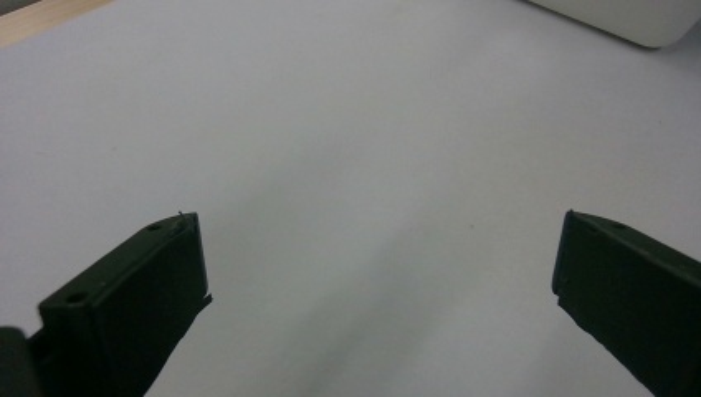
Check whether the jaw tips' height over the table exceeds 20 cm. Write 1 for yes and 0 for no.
0.
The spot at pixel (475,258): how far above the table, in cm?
0.0 cm.
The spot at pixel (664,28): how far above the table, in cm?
2.6 cm.
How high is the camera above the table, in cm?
17.4 cm.
